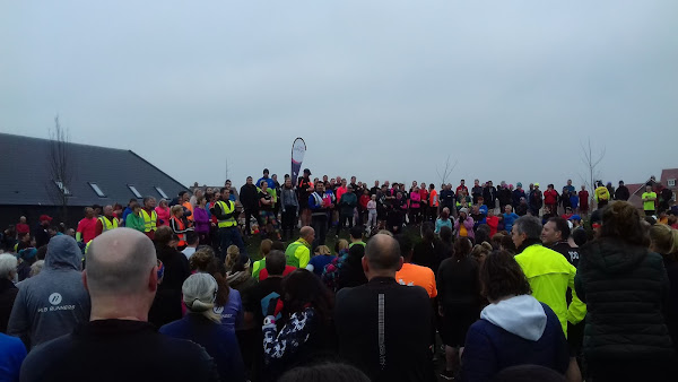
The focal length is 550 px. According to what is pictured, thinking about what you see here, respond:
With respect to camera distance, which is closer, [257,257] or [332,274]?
[332,274]

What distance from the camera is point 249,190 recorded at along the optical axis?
15773 millimetres

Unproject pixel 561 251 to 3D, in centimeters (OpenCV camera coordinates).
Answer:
(250, 68, 615)

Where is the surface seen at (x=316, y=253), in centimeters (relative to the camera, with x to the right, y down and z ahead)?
(-30, 86, 750)

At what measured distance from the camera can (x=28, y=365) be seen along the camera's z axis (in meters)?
1.97

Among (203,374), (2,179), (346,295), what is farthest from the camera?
(2,179)

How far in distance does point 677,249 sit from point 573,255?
1.91m

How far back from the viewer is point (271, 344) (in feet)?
12.2

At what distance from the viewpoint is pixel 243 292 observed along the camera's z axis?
544cm

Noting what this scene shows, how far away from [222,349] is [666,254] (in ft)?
11.6

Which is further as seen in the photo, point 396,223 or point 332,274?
point 396,223

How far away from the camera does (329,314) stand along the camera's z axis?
3820 mm

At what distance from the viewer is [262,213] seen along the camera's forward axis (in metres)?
16.2

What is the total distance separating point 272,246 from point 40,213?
1324 inches

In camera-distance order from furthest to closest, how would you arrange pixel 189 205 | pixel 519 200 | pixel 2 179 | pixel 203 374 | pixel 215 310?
pixel 2 179 → pixel 519 200 → pixel 189 205 → pixel 215 310 → pixel 203 374

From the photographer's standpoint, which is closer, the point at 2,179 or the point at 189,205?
the point at 189,205

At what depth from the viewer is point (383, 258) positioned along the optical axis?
353 cm

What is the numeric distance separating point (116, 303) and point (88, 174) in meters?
43.4

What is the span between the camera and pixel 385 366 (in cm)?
342

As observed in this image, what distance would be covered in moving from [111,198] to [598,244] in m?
41.1

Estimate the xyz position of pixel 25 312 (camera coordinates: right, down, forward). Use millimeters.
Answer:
(-2439, 945, 4242)

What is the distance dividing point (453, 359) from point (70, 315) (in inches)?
171

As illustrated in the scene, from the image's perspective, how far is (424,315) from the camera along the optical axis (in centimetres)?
350
